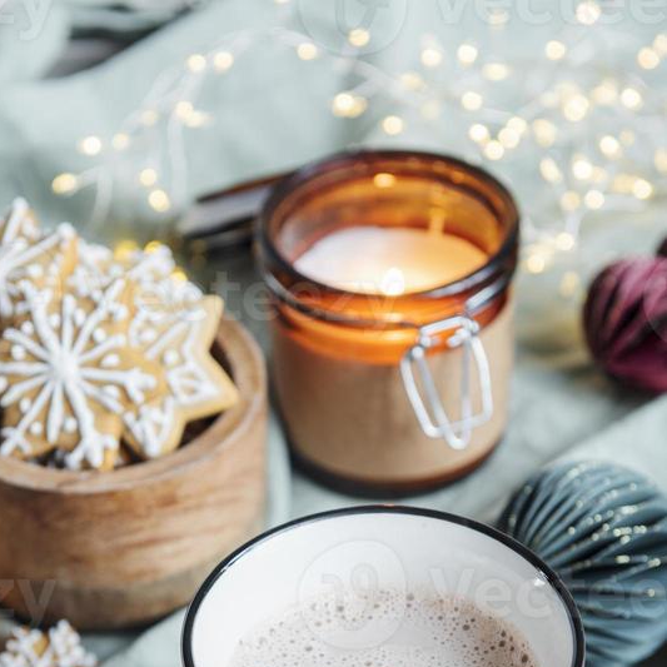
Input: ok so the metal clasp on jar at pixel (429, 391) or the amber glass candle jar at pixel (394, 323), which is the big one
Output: The amber glass candle jar
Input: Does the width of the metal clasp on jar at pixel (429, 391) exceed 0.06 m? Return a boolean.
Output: False
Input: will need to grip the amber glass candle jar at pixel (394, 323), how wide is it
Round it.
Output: Around 0.08 m
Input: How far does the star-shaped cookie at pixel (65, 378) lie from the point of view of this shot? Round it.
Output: Around 0.62 m
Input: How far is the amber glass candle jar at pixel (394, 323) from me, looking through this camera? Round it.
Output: Around 0.63 m
